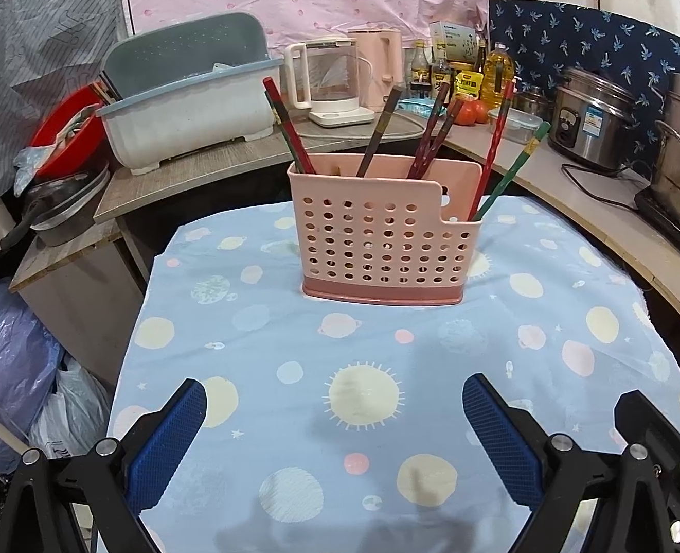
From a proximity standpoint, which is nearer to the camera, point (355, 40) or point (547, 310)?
point (547, 310)

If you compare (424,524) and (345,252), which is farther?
(345,252)

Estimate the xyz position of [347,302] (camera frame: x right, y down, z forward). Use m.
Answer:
(0.008, 0.029, 0.350)

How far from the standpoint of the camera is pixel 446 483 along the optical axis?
0.197m

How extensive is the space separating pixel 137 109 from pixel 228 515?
0.647m

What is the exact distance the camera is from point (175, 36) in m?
0.506

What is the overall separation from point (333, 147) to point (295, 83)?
22.9cm

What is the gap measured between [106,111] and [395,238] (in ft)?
1.937

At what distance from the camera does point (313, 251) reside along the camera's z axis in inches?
12.86

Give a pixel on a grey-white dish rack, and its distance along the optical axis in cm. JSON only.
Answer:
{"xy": [188, 101], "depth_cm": 49.6}

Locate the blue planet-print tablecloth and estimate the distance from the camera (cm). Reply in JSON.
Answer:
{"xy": [280, 389], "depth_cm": 26.9}

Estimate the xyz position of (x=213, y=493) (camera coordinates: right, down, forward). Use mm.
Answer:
(-99, 170, 193)

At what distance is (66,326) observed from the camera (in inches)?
22.87

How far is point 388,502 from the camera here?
190 millimetres

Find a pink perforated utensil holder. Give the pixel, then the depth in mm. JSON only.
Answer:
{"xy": [383, 240], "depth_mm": 297}

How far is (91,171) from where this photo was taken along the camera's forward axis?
552 millimetres

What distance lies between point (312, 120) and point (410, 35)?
0.595m

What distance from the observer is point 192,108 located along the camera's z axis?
1.684 feet

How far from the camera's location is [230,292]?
0.366 meters

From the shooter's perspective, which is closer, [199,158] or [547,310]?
[547,310]
